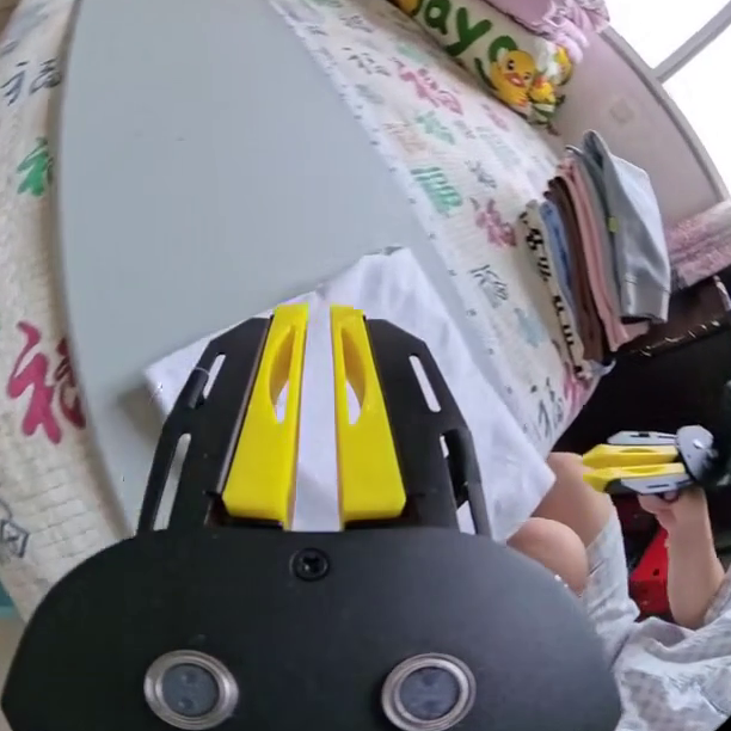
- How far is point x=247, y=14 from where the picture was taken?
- 40.4 cm or so.
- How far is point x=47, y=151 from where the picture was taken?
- 21.1 cm or so.
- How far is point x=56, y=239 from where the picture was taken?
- 21.3 cm or so.
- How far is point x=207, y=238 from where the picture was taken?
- 28.6 cm or so.
